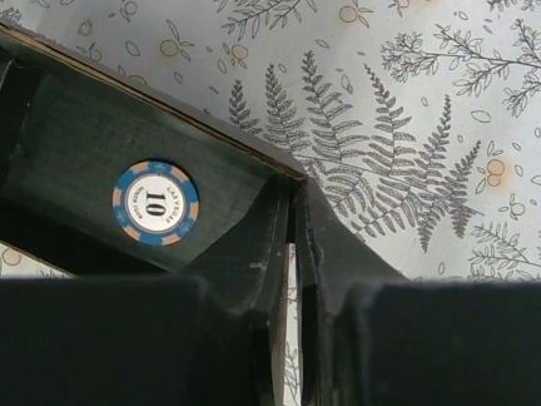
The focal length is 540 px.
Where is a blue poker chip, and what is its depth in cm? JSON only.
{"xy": [155, 192], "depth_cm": 24.3}
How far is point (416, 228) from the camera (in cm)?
27.1
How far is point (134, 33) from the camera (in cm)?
26.0
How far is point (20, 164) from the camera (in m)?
0.251
